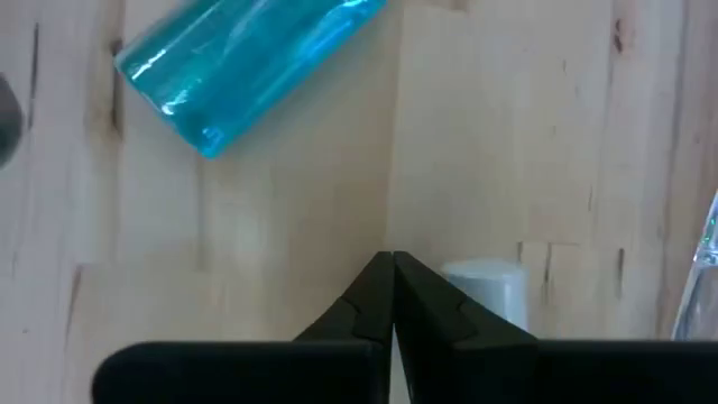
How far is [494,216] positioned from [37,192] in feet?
0.419

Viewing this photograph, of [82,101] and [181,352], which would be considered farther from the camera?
[82,101]

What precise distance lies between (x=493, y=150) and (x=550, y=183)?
2.2cm

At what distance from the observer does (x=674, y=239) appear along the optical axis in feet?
0.400

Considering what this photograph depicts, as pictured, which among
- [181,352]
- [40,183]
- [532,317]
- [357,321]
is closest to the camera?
[181,352]

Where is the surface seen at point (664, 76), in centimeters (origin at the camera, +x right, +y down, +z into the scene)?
(10.1, -4.3, 12.0)

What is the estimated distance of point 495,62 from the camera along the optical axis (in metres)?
0.111

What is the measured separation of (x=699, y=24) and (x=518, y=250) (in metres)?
0.099

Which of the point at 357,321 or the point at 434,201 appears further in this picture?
the point at 434,201

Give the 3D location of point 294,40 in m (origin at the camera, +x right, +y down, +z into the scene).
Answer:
(-0.017, -0.041, 0.090)

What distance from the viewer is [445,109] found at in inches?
4.31

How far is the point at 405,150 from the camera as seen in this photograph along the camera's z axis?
108 mm

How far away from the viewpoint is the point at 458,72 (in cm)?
11.0

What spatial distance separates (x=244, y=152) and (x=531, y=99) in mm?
89

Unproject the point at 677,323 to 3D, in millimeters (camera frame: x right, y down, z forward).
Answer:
(108, 40, 123)

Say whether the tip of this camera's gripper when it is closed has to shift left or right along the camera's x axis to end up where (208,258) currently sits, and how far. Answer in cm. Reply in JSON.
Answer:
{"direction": "left", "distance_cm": 5.3}

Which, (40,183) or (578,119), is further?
(578,119)

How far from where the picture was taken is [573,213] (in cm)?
11.6

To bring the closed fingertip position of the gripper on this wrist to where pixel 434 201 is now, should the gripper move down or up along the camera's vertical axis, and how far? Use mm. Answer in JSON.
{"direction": "up", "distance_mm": 20}

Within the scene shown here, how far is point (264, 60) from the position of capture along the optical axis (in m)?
0.088

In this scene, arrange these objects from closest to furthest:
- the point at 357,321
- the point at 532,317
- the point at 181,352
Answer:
the point at 181,352 → the point at 357,321 → the point at 532,317

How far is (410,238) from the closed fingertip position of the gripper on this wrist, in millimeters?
10

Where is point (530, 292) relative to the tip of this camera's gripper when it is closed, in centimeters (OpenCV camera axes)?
(4.3, 0.9, 0.5)

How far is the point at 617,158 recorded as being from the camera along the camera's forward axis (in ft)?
0.387

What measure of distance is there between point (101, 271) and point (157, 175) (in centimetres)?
3.0

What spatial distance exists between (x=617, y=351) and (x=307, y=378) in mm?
30

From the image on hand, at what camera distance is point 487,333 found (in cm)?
6.0
